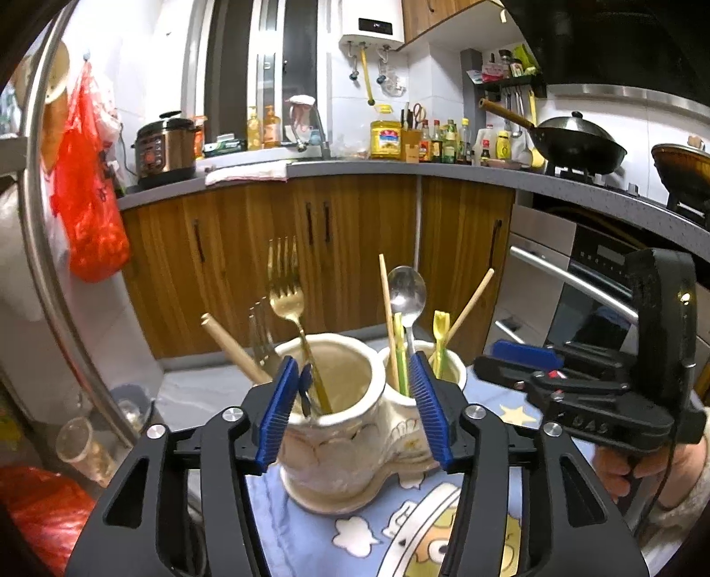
pixel (x=356, y=172) vs pixel (x=529, y=339), which is further away
Tell me briefly. -> pixel (x=356, y=172)
What's the distance to the cream ceramic double-cup holder at (x=337, y=426) from the camera position? Tell me briefly. -> Roughly 5.3 inches.
What is the distance between the camera and the blue cartoon cloth at (x=400, y=524)? Tell me briefly. -> Close to 7.2 inches.
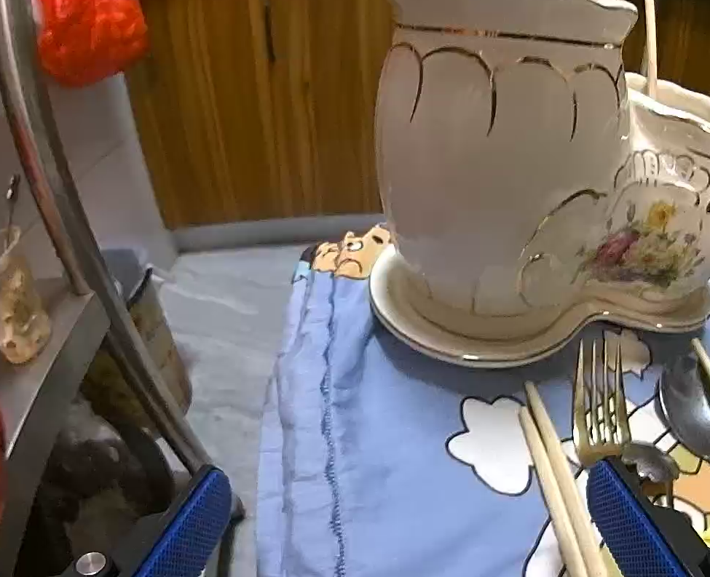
pixel (x=217, y=377) vs the chopsticks at (x=571, y=538), which is further away
Tell me briefly. -> pixel (x=217, y=377)
What's the distance to pixel (x=669, y=490) from the camera position? Tell me briefly. -> Roughly 5.1 inches.
What is the distance between the camera and pixel (x=649, y=295)? Tell me briefly. -> Close to 6.7 inches.
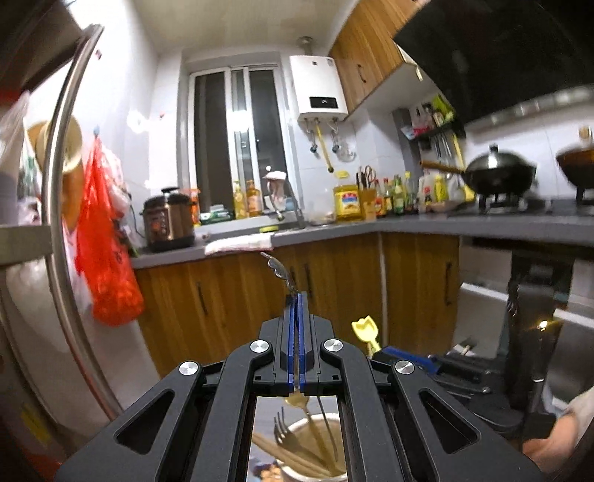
the pale holder at (x=316, y=423) vs the pressure cooker at (x=169, y=219), which is further away
Tell me briefly. -> the pressure cooker
What's the distance to the white cloth at (x=240, y=243) from the camera position? Tell me briefly. -> Roughly 34.7 inches.
What is the distance between the camera and pixel (x=172, y=354)? Tell me briefly. -> Close to 34.7 inches.
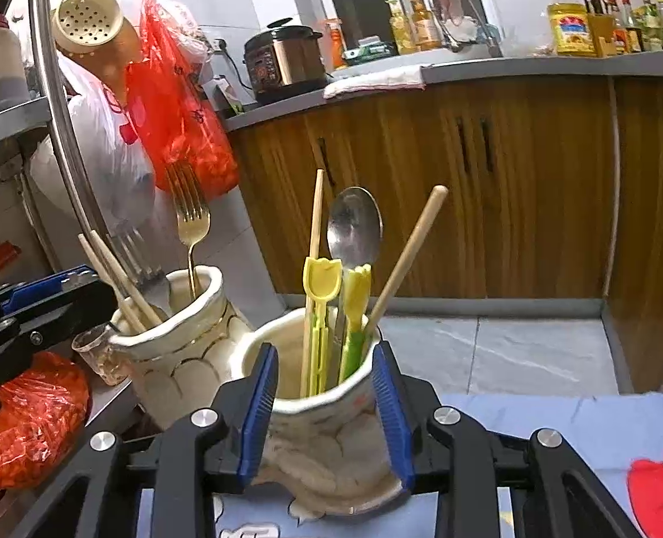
the silver spoon at (x=354, y=228) vs pixel (x=116, y=374), which is further away
Tell me briefly. -> pixel (x=116, y=374)
What's the distance to pixel (x=54, y=399) from the camera position? Tell me briefly. -> Roughly 13.1 inches.
What is the distance between the camera and pixel (x=72, y=76)? Tell me briefly. -> Close to 18.0 inches.
